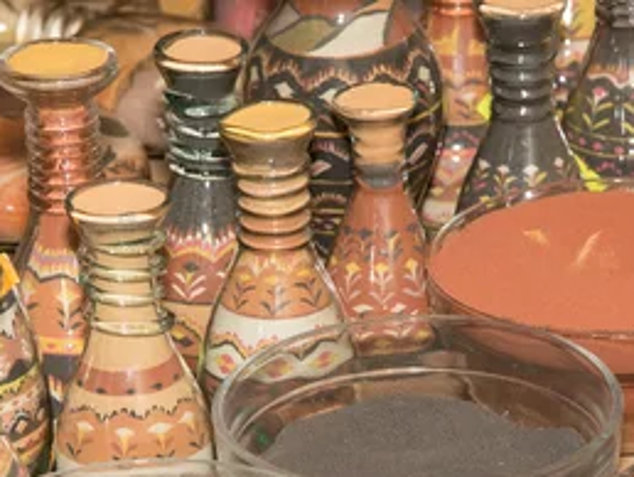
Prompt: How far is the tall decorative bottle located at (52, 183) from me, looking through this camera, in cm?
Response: 129

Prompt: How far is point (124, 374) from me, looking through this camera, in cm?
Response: 120

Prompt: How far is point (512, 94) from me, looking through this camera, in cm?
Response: 137

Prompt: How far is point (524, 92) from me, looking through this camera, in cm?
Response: 137

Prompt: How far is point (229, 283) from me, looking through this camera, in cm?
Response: 127

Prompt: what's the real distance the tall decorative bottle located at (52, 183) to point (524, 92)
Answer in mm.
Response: 198

